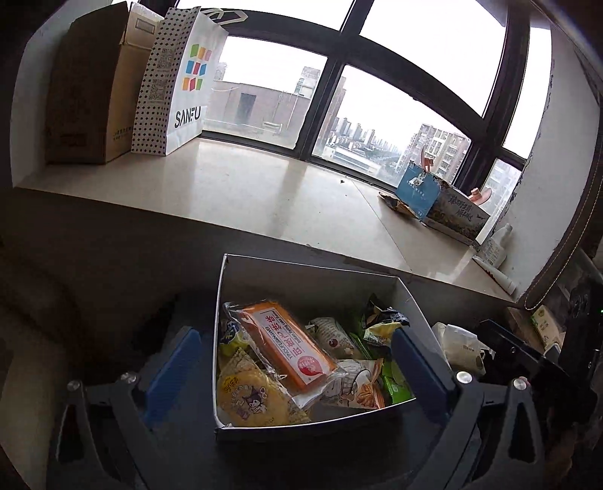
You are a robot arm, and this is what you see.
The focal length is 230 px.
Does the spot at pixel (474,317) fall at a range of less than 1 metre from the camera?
Yes.
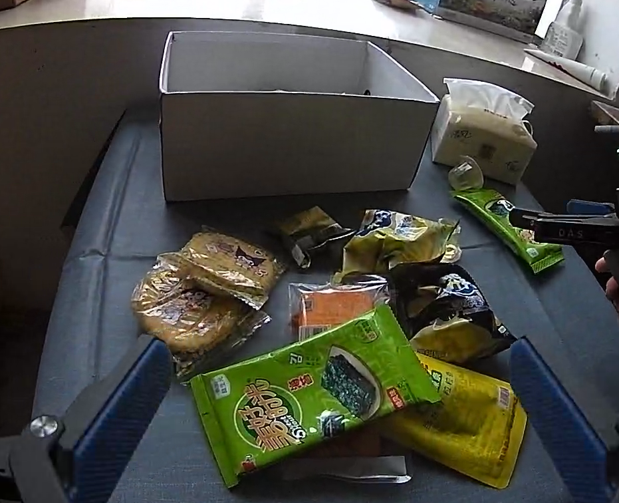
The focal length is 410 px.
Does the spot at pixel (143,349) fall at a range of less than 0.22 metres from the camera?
Yes.
